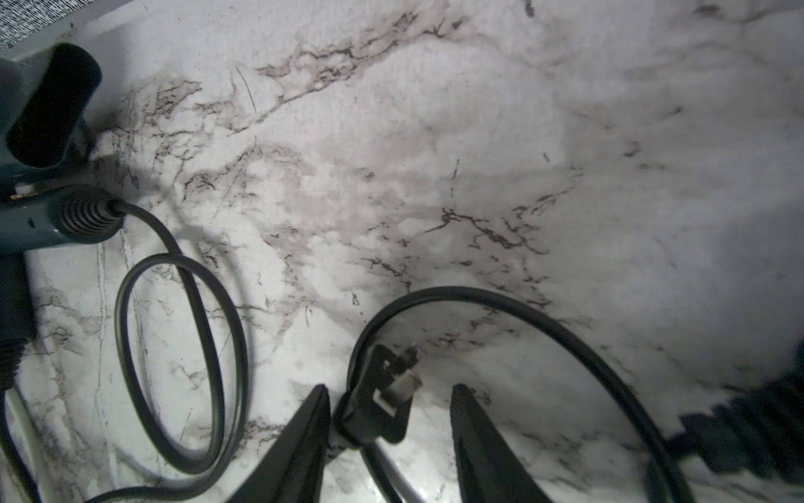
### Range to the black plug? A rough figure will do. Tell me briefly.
Around 9 cm.

